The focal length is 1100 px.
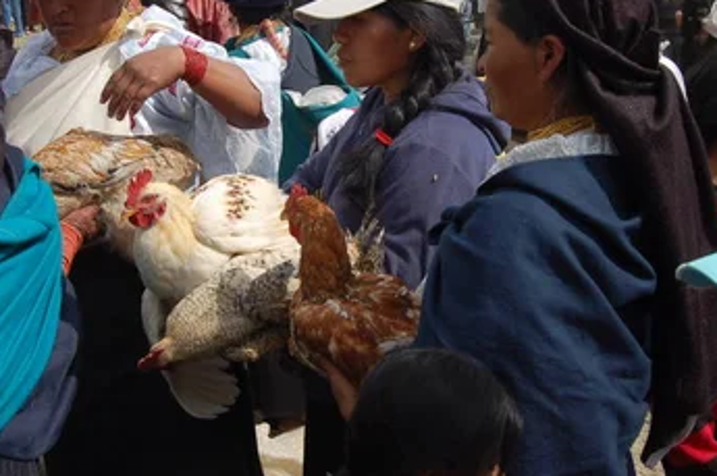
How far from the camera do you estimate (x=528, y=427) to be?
194 cm

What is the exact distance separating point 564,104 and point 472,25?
459 inches

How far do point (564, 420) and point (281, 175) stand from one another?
114 inches

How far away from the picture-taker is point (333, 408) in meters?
2.94

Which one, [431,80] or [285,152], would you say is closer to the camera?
[431,80]

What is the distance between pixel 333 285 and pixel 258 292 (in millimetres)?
237

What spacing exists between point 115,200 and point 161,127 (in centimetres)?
50

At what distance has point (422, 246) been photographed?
8.27ft

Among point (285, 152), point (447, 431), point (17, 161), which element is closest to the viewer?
point (447, 431)

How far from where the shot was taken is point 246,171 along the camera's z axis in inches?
124

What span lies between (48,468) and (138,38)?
120 cm

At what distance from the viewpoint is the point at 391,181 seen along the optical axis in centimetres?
259

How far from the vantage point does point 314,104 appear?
4.18 m

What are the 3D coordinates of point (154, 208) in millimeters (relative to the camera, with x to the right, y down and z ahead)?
(-468, -67, 2528)

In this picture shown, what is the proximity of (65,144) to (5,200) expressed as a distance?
0.56m

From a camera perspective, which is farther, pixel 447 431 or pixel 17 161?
pixel 17 161

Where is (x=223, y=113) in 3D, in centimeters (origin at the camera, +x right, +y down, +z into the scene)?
(-37, -34, 297)

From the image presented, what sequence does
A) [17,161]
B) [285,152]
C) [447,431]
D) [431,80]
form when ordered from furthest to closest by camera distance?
1. [285,152]
2. [431,80]
3. [17,161]
4. [447,431]

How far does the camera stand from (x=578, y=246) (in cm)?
193

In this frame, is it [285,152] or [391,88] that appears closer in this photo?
[391,88]

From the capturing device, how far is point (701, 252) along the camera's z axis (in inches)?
84.3

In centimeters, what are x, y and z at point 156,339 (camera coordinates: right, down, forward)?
(-48, 24, 263)

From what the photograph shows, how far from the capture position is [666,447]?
2248 mm
